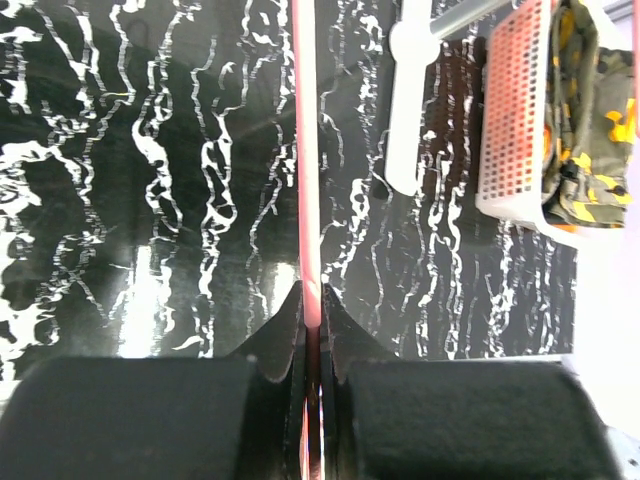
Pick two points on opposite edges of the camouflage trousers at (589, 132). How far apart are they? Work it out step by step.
Real span ≈ 25.9 cm
Endpoints: (586, 225), (594, 24)
Apparent span = √((594 − 586)² + (225 − 24)²) = 201 px
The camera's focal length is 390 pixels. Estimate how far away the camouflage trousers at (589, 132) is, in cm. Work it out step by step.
Depth = focal length × real span / apparent span = 390 × 25.9 / 201 = 50.3 cm
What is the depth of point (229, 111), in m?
0.343
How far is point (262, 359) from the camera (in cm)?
7.9
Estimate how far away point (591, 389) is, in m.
0.722
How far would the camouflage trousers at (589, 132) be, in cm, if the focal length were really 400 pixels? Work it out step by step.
Depth = focal length × real span / apparent span = 400 × 25.9 / 201 = 51.5 cm
